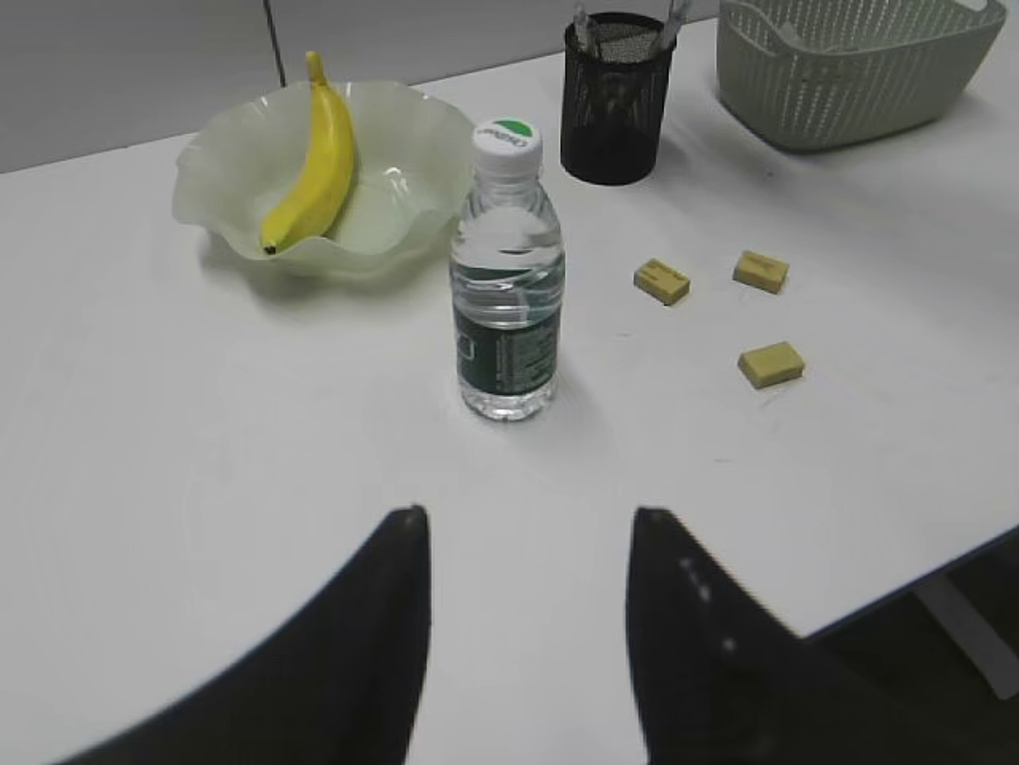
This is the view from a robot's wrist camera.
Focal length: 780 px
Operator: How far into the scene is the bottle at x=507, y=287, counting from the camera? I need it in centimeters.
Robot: 37.6
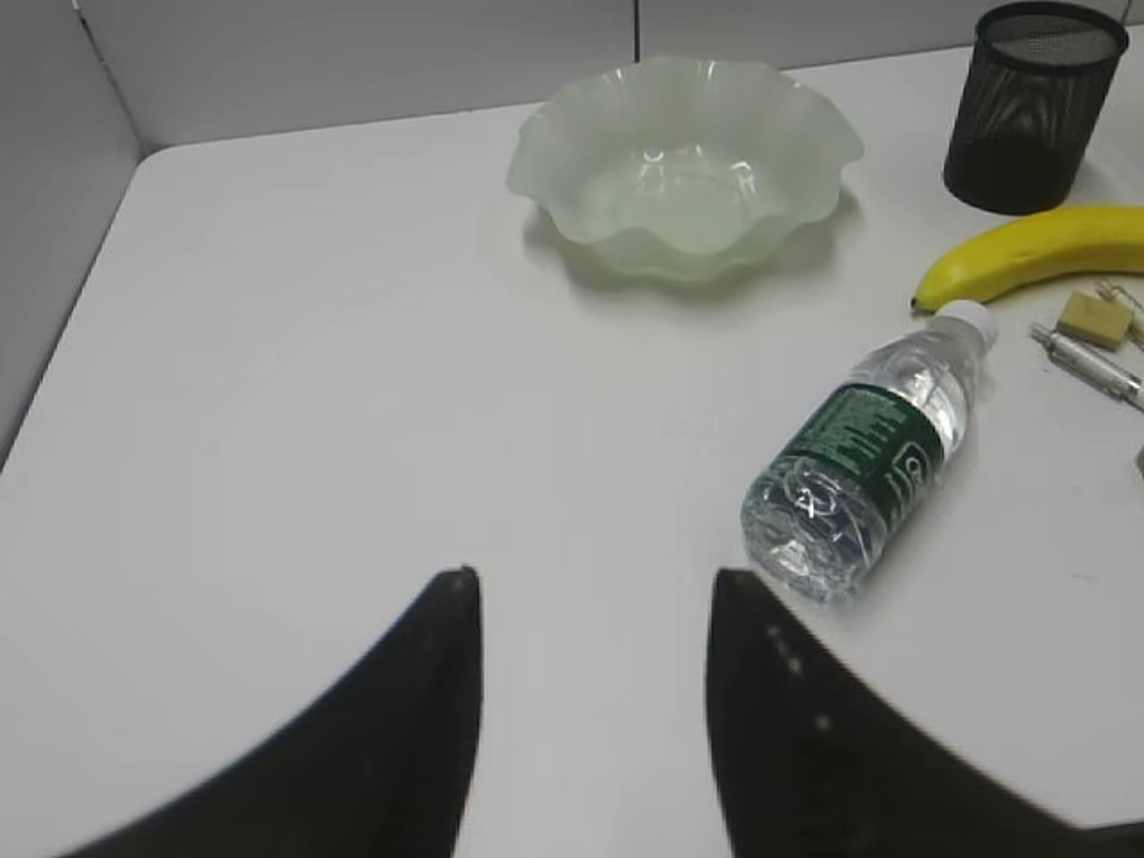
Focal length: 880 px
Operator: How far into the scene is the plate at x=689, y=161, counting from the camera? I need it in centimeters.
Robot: 62.0
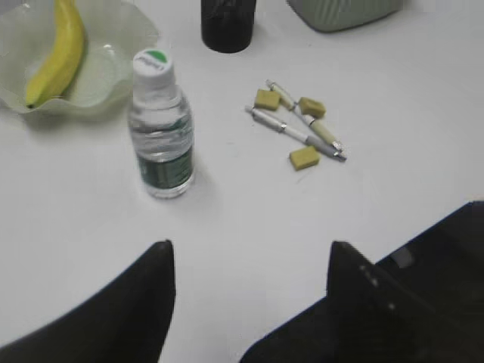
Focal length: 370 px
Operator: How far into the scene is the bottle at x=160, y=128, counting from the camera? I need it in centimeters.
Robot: 31.6
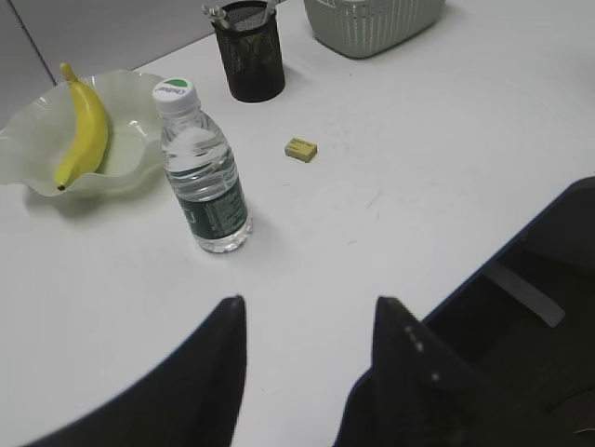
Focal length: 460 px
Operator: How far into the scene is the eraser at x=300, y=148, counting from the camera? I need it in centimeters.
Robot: 52.0
